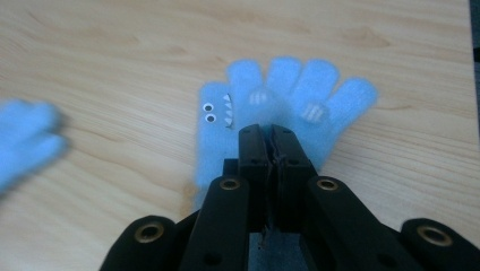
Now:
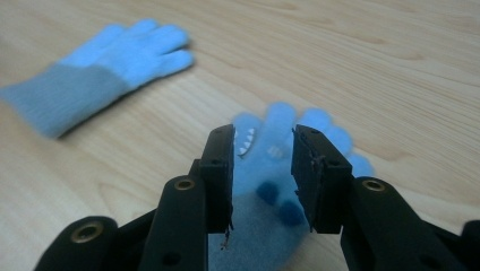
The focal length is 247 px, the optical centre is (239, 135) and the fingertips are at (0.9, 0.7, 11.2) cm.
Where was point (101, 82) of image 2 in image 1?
out of view
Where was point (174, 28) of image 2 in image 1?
[41, 106]
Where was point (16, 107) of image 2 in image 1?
out of view
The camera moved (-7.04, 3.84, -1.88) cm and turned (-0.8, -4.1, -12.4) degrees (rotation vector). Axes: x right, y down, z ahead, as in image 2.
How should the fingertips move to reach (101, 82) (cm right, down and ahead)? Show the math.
Match in image 1: out of view, so can't triangulate
Depth ≈ 17.1 cm
Right of the camera = (x − centre x) × depth / focal length = (101 − 239) × 17.1 / 247 = -9.6 cm
Down from the camera = (y − centre y) × depth / focal length = (82 − 135) × 17.1 / 247 = -3.7 cm
From the fingertips = (right, down, depth) − fingertips = (-9.6, -3.7, 17.1) − (0.9, 0.7, 11.2) = (-10.5, -4.4, 5.9) cm
Between the fingers? no
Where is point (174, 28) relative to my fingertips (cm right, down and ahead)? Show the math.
Match in image 1: (41, 106)
Lens distortion: small
Corrected for the turn = (41, 106) rotated by (0.8, 4.1, 12.4) degrees = (78, 66)
Parallax in x = 78 − 174 = -96 px
Pixels from centre = 78 − 239 = -161 px
Depth = (focal length × move right − pixels from centre × move ahead) / parallax = (247 × (-7.04) − (-161) × (-1.88)) / (-96) = (-1738.88 − 302.68) / (-96) = -2041.56 / (-96) = 21.3 cm
Right of the camera = (x − centre x) × depth / focal length = (174 − 239) × 21.3 / 247 = -5.6 cm
Down from the camera = (y − centre y) × depth / focal length = (28 − 135) × 21.3 / 247 = -9.2 cm
From the fingertips = (right, down, depth) − fingertips = (-5.6, -9.2, 21.3) − (0.9, 0.7, 11.2) = (-6.5, -9.9, 10.1) cm
Between the fingers? no
